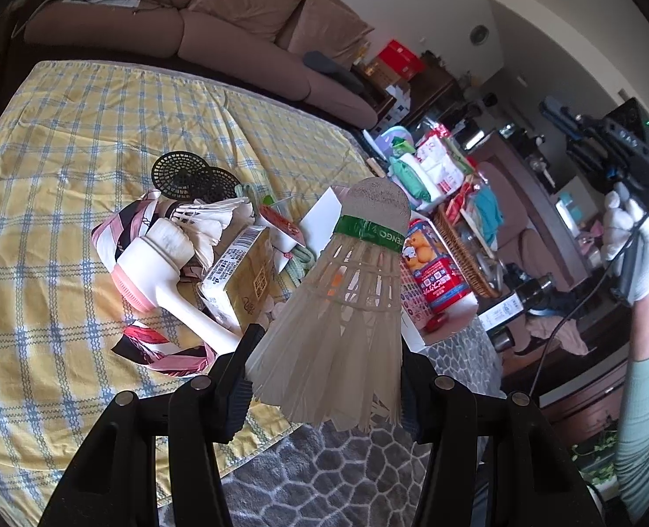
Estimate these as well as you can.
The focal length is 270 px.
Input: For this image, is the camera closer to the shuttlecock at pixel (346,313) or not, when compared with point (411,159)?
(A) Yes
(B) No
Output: A
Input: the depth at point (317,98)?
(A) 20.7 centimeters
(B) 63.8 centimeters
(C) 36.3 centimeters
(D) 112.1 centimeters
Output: D
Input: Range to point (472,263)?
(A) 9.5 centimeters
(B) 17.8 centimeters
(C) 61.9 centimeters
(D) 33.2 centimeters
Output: C
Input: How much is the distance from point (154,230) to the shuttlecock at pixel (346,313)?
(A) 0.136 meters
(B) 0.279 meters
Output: A
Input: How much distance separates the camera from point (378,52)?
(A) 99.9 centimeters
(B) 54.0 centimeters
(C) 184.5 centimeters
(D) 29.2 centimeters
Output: C
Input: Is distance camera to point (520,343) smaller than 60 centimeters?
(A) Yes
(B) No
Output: B
